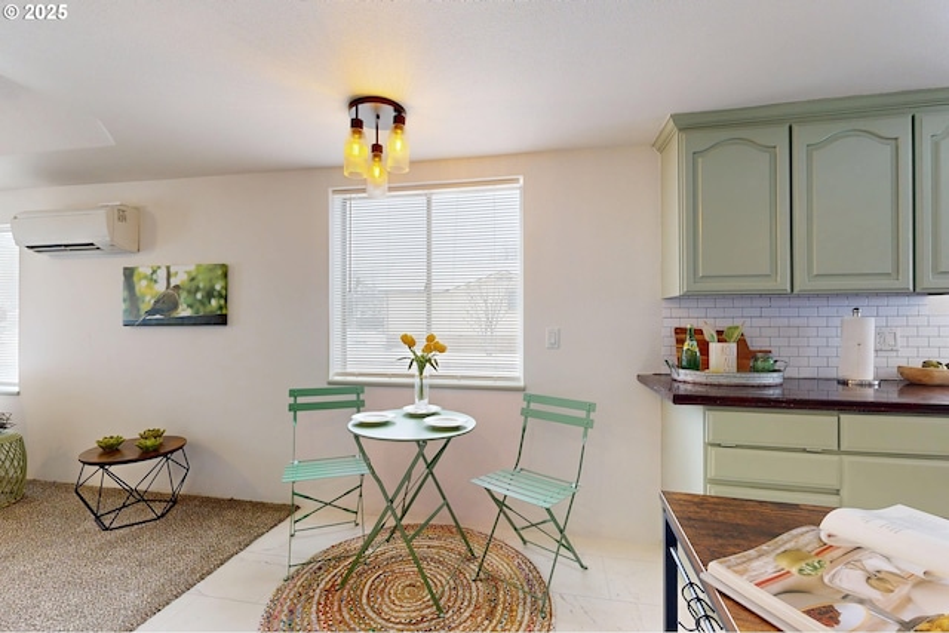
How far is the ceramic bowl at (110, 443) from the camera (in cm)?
251.4
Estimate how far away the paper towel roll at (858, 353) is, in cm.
195.5
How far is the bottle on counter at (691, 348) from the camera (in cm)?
204.7
